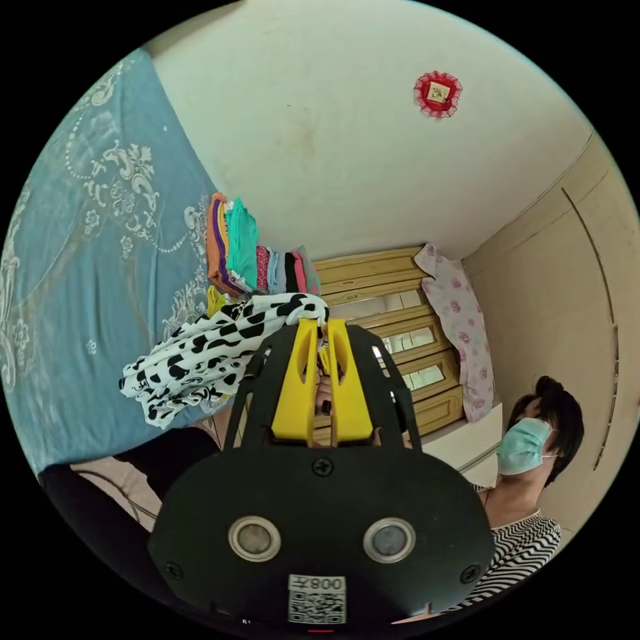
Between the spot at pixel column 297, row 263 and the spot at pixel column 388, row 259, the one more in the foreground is the spot at pixel column 297, row 263.
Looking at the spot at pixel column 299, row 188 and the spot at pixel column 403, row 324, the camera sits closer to the spot at pixel column 299, row 188.
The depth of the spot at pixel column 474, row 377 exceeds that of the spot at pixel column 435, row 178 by 0.70m.
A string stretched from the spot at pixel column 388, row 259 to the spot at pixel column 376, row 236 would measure 0.34m.
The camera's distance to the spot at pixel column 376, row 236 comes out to 1.80m.
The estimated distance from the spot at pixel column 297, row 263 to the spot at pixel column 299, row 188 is 0.63m.
